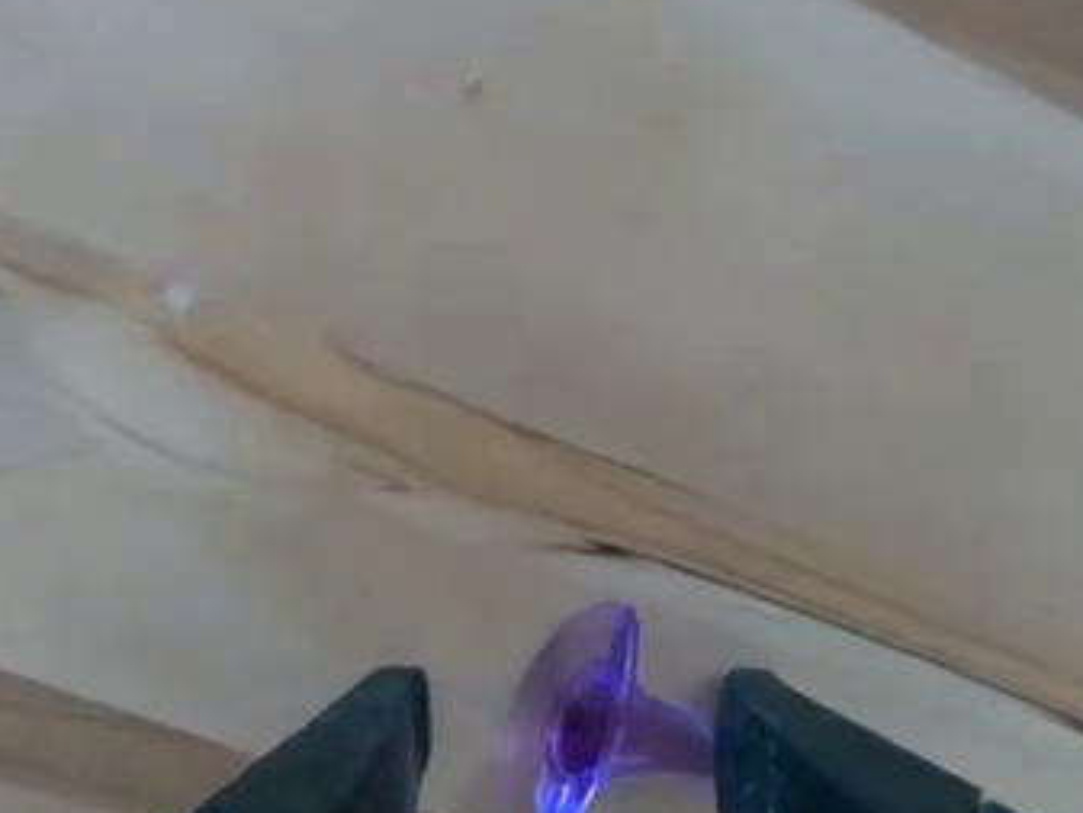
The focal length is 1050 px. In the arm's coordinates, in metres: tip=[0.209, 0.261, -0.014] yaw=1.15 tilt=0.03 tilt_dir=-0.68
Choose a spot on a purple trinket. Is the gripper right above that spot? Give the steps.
Purple trinket: pixel (580, 721)
Going straight down, the gripper lands at: (574, 710)
Error right in the picture: about 0.001 m
Error up in the picture: about -0.002 m
Picture right, in the arm's axes = (cos(yaw), sin(yaw)) = (cos(1.15), sin(1.15)) = (0.408, 0.913)
Picture up, in the arm's axes = (-sin(yaw), cos(yaw)) = (-0.913, 0.408)
Move = error right * picture right + error up * picture up = 0.001 * (0.408, 0.913) + (-0.002) * (-0.913, 0.408) = (0.002, 0.000) m
New position = tip + move = (0.209, 0.261) + (0.002, 0.000) = (0.211, 0.261) m
Length of the move = sqrt(0.002^2 + 0.000^2) = 0.002 m
Lined up (within 0.02 m)? 0.002 < 0.02, so yes
